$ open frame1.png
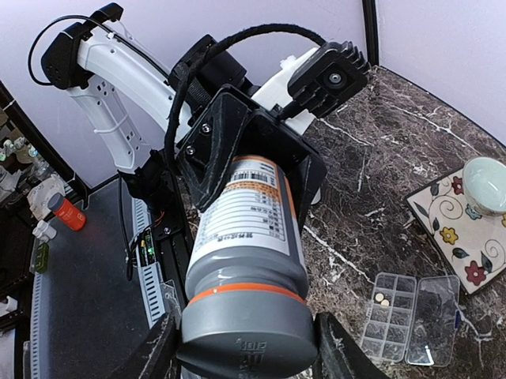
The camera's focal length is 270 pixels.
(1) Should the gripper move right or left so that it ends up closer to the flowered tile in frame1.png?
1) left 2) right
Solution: 2)
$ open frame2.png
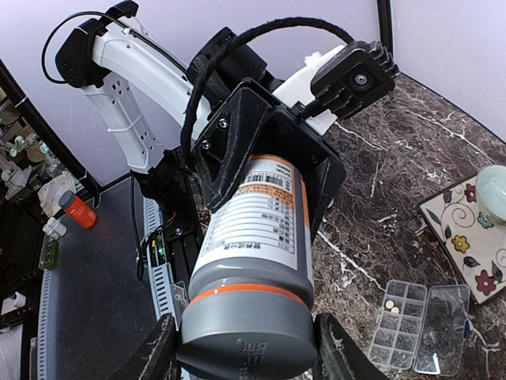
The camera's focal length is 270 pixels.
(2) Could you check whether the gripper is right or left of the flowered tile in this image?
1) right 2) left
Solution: 2)
